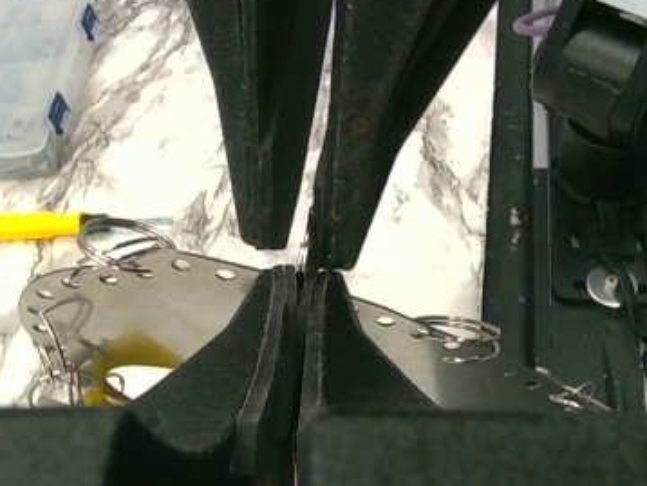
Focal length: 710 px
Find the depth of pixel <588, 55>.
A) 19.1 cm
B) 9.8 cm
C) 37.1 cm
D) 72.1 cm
C)
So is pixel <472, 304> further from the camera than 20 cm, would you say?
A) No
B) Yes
B)
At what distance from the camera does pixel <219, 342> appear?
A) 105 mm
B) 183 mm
A)
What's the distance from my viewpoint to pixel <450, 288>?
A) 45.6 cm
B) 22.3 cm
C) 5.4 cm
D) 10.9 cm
A)
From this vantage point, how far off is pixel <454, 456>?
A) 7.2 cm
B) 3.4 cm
B)
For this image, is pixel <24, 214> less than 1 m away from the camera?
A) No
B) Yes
B)
